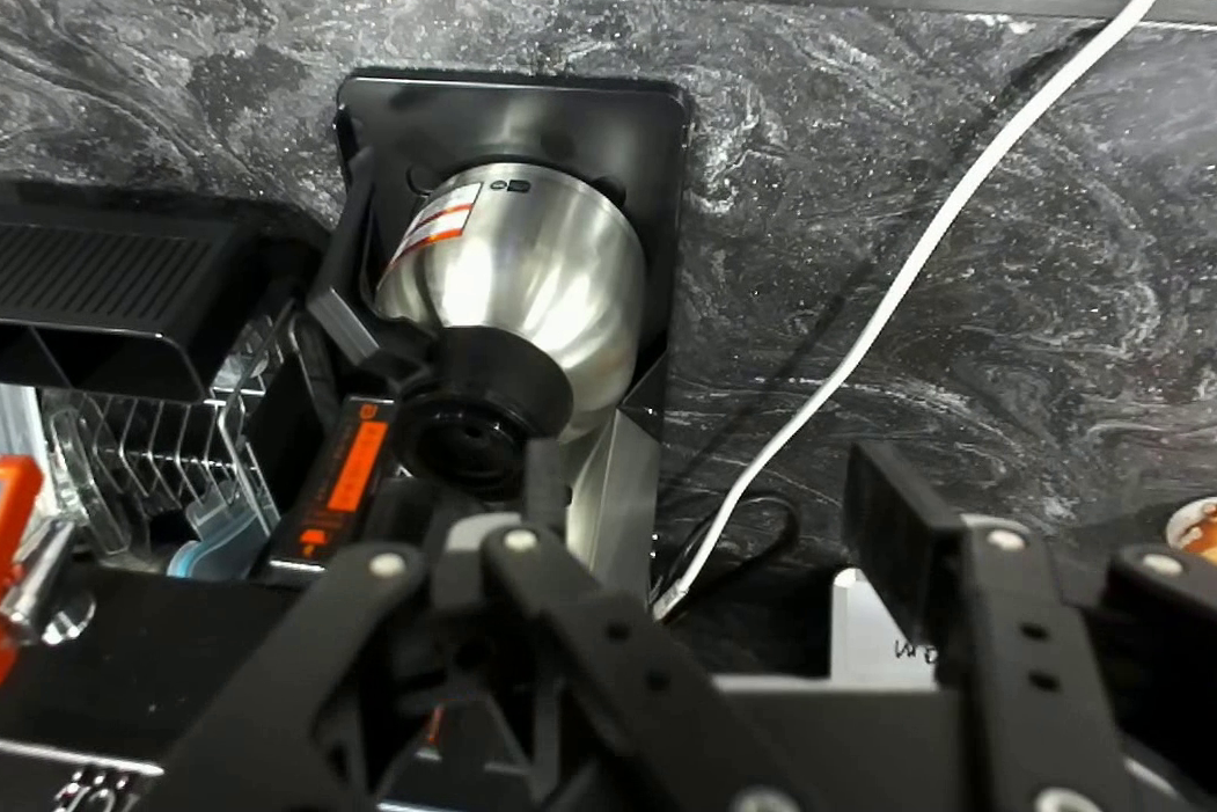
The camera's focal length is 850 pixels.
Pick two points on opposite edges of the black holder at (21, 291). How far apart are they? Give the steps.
Actual size ≈ 12.4 cm
Edges: (25, 385), (41, 206)
Size in pixels = √((41 - 25)² + (385 - 206)²) = 180 px
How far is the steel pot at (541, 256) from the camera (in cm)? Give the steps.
Actual size ≈ 15.6 cm
Edges: (422, 210), (634, 349)
Size in pixels = √((634 - 422)² + (349 - 210)²) = 254 px
Distance = focal length × actual size / size in pixels = 850 × 15.6 / 254 = 52.2 cm
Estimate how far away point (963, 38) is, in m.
0.455
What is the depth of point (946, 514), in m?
0.133
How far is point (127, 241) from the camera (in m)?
0.561
